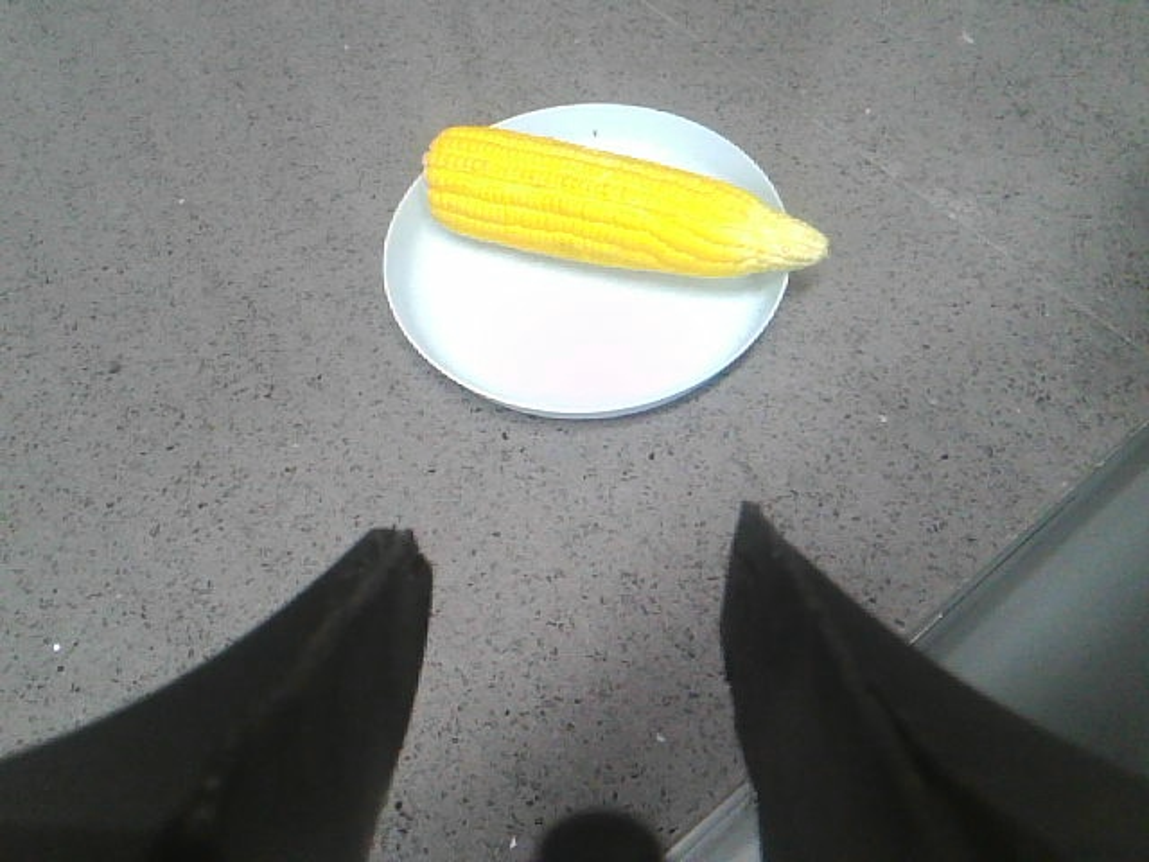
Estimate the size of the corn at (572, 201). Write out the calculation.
True size ≈ 17.7 cm
Endpoints: (427, 171), (824, 255)
Size in the image = √((824 - 427)² + (255 - 171)²) = 406 px
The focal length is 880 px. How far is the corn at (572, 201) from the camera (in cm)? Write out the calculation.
Distance from the camera = focal length × true size / size in the image = 880 × 17.7 / 406 = 38.4 cm
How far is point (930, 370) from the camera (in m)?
0.371
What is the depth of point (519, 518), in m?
0.345
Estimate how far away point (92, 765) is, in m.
0.066
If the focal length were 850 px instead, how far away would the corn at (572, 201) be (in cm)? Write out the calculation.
Distance from the camera = focal length × true size / size in the image = 850 × 17.7 / 406 = 37.1 cm
